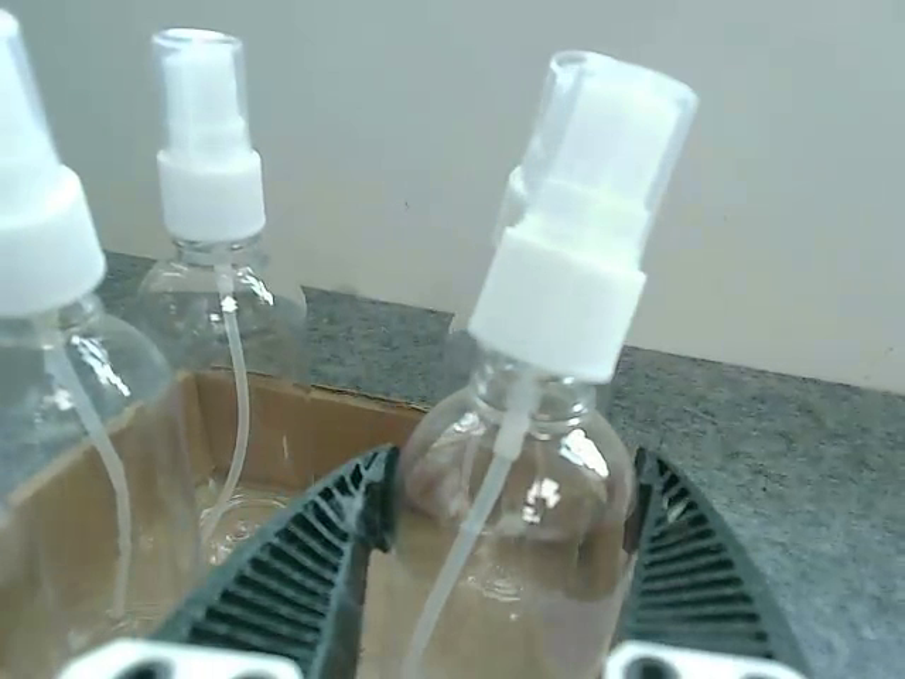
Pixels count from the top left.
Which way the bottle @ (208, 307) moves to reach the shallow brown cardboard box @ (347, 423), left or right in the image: right.
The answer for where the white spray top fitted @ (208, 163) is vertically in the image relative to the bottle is up.
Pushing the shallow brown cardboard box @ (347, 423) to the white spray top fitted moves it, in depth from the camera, closer
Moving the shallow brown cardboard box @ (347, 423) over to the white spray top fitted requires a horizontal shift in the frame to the left.
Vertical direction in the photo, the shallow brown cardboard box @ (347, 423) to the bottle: up.
